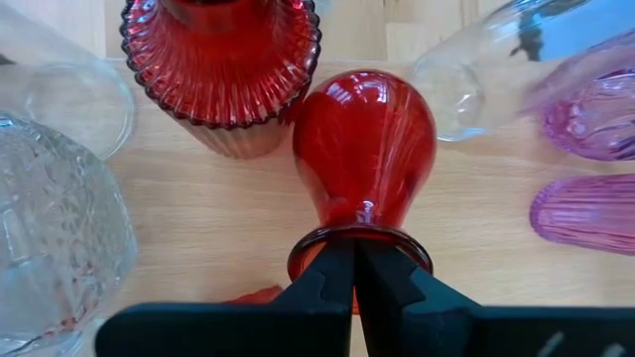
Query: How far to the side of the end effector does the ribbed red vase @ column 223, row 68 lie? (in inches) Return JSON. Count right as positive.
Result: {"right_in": -1.5}
